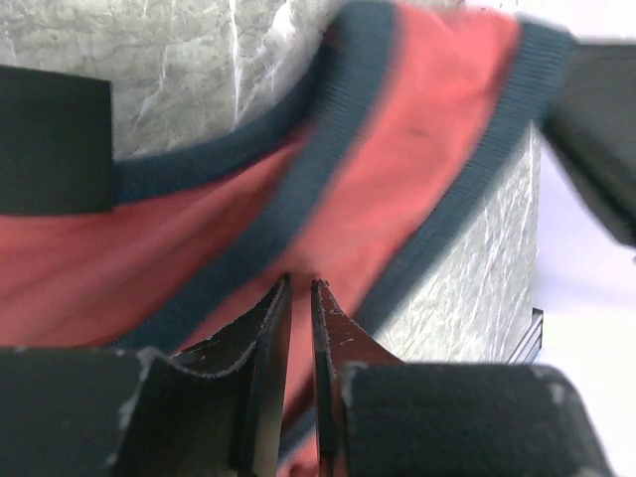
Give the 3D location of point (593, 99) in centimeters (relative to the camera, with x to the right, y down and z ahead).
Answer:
(8.6, -4.4, 11.9)

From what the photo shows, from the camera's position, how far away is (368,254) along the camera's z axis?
0.160 m

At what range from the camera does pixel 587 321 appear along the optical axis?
1.825 feet

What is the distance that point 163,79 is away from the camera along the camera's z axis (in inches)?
5.77

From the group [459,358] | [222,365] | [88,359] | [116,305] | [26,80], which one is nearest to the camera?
[88,359]

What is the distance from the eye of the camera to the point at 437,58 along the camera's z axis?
0.462 ft

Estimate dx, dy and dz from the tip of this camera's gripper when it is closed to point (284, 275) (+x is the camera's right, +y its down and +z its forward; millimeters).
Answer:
(-7, -4, 4)

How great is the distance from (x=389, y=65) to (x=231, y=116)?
0.070 meters

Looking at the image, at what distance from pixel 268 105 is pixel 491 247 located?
31.5cm

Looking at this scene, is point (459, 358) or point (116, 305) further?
point (459, 358)

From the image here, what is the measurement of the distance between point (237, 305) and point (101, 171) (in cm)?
6.7

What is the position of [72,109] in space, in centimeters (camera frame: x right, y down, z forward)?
(-7.2, -3.9, 11.3)

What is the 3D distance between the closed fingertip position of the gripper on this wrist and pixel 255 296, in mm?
19

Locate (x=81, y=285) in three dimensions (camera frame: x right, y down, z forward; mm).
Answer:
(-77, 15, 126)

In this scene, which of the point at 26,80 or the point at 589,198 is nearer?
the point at 26,80

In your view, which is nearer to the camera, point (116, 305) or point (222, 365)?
point (222, 365)

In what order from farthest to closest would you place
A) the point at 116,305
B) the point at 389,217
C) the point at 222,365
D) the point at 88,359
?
the point at 389,217 > the point at 116,305 > the point at 222,365 > the point at 88,359

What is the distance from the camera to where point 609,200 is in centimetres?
13.5

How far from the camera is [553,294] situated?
574 millimetres

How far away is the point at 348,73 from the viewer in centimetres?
14.2

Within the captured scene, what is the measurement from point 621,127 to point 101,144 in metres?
0.160

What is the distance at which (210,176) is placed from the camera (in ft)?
0.493

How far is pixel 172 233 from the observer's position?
139 mm

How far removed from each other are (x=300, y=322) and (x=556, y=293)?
1.798 ft

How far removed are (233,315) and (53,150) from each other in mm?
82

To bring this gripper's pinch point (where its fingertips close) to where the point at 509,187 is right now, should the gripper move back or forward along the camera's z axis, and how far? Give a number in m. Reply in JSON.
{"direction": "forward", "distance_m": 0.264}

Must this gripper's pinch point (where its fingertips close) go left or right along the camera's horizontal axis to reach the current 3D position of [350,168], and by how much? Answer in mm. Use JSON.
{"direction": "right", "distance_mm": 19}
